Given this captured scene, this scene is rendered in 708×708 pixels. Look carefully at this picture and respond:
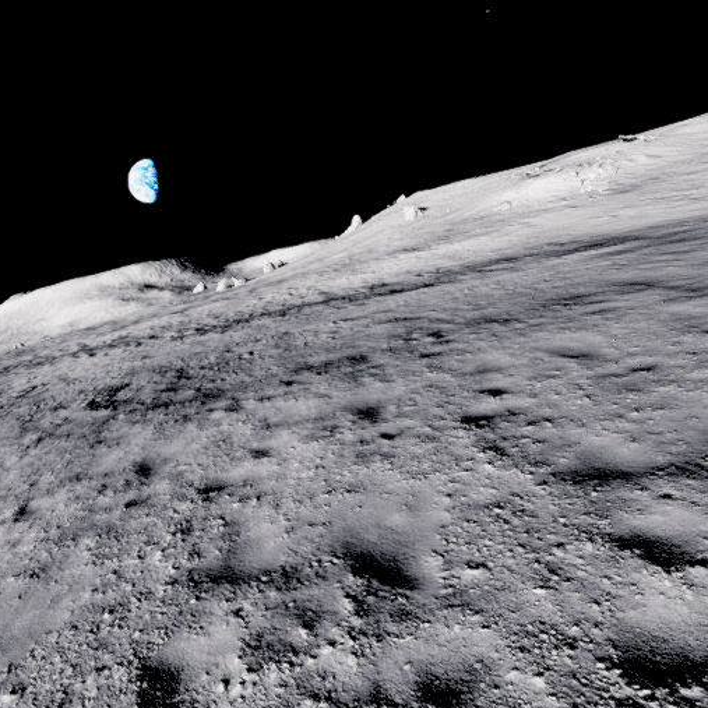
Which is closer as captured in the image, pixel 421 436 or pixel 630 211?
pixel 421 436

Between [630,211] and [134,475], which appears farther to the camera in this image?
[630,211]

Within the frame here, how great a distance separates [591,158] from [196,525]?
59134 millimetres

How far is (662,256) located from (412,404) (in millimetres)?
12630

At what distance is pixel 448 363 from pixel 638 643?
23.0ft

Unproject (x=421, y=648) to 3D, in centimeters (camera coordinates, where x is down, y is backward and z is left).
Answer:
(215, -342, -50)

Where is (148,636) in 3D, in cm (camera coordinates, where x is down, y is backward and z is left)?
(257, -439, 187)

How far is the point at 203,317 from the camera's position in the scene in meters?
42.3

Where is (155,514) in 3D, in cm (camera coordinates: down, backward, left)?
(227, -672, 282)

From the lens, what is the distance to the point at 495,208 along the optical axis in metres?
47.9

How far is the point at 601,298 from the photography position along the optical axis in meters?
11.7

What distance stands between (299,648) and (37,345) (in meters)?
91.4

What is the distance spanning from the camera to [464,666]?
319 cm

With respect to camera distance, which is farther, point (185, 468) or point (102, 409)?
point (102, 409)

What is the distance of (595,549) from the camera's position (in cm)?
380

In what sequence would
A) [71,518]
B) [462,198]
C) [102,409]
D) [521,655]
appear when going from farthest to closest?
[462,198], [102,409], [71,518], [521,655]

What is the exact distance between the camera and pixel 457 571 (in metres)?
4.01

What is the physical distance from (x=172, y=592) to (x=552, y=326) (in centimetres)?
915

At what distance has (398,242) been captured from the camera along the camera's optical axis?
5343 centimetres

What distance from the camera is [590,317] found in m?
10.2

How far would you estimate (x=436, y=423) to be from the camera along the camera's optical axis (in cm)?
703

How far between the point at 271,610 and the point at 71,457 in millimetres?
8483

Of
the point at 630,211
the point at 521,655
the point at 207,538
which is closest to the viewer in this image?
the point at 521,655
